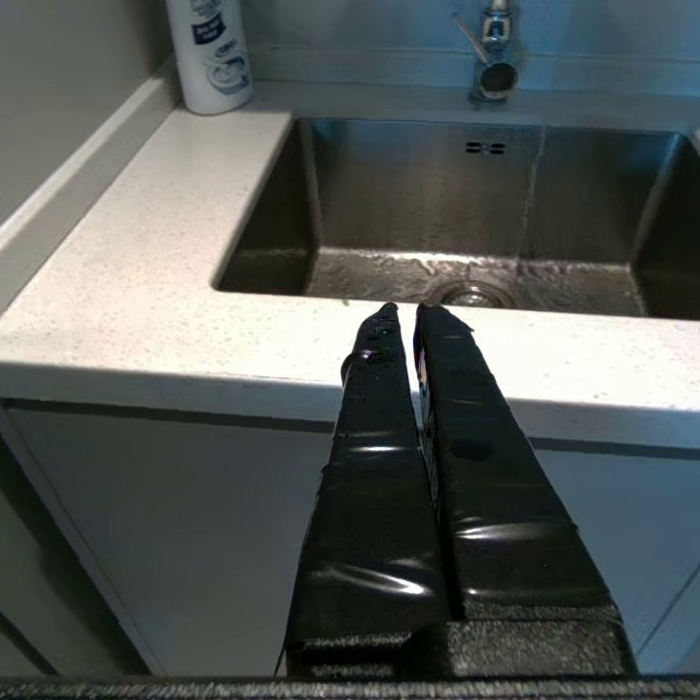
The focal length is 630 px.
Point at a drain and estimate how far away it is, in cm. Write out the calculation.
Pixel: (458, 293)
Opposite edges: (435, 291), (509, 296)
Size in the image = sqrt((509 - 435)^2 + (296 - 291)^2) = 74 px
Real size ≈ 10.1 cm
Distance from the camera = focal length * real size / size in the image = 630 * 10.1 / 74 = 86.0 cm
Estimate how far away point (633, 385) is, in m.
0.444
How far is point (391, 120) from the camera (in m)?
0.808
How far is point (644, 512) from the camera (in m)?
0.537
